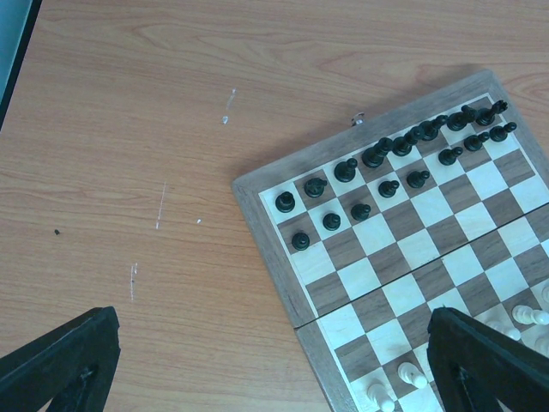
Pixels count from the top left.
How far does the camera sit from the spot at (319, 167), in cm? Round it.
31 cm

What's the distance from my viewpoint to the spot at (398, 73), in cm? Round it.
36 cm

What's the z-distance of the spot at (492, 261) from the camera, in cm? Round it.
30 cm

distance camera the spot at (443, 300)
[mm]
294 mm

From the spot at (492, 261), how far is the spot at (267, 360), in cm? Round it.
22 cm

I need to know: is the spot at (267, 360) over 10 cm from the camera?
yes

